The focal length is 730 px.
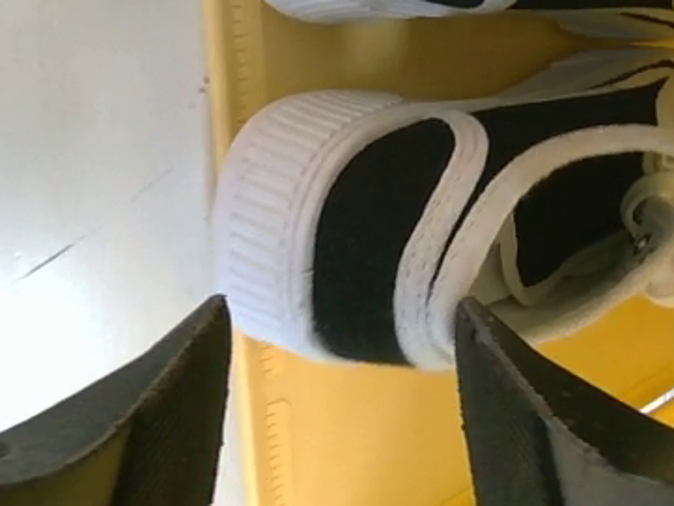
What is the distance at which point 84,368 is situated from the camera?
199 mm

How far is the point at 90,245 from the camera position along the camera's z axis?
0.626 feet

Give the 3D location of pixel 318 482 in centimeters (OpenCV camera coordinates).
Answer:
(-0.6, 8.1, 26.3)

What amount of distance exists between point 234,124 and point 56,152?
4.8 centimetres

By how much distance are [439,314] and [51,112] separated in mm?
105

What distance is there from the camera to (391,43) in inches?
8.99

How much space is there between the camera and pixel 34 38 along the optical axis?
6.64 inches

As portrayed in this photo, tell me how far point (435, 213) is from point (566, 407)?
7.2cm

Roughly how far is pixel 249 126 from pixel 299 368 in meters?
0.09

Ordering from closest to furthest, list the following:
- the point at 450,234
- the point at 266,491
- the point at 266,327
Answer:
the point at 450,234 → the point at 266,327 → the point at 266,491

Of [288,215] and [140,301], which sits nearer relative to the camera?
[288,215]

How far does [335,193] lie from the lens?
164 millimetres

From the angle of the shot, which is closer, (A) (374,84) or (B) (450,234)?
(B) (450,234)

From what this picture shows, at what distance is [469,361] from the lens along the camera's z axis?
12.6cm

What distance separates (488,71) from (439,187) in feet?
0.38

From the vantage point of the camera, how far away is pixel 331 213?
16.3 centimetres

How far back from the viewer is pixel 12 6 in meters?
0.16

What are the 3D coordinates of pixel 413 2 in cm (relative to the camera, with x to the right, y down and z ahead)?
(1.9, -6.2, 17.8)

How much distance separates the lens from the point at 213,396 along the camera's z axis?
131mm

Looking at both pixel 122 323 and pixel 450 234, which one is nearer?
pixel 450 234

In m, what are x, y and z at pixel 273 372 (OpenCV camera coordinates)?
(-0.020, 0.038, 0.237)

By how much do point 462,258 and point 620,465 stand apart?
87 millimetres

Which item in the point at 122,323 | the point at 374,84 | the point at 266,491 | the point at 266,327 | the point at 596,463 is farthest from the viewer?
the point at 266,491
